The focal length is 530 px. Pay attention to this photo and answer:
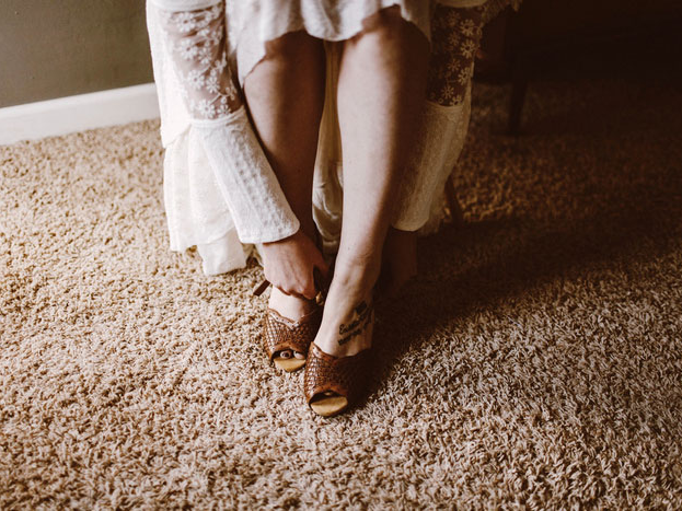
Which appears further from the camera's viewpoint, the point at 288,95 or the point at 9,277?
the point at 9,277

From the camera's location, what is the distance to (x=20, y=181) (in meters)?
1.17

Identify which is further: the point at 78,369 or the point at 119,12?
the point at 119,12

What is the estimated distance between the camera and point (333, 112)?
2.72 ft

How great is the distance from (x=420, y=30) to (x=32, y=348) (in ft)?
2.43

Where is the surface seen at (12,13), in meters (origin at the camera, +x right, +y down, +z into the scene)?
(-0.72, -0.53, 1.15)

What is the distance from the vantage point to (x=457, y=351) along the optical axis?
857mm

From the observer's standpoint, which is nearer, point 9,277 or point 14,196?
point 9,277

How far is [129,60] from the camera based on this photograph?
1302 mm

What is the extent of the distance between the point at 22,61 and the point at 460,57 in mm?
1045

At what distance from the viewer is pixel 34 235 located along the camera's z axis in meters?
1.03

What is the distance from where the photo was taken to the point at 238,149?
0.68 meters

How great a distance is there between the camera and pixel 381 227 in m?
0.73

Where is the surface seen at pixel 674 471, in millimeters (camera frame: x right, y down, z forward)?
(434, 281, 704)

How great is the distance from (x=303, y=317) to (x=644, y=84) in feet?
4.31

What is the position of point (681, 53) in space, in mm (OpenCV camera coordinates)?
(1050, -625, 1671)

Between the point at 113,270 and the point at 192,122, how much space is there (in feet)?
1.37

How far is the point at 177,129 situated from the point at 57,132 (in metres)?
0.69

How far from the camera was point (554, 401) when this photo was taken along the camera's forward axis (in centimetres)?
78

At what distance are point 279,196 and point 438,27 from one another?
304mm

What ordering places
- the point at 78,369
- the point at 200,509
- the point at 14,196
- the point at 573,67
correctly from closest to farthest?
the point at 200,509
the point at 78,369
the point at 14,196
the point at 573,67

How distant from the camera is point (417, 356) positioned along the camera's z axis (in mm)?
849

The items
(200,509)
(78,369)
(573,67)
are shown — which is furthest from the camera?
(573,67)
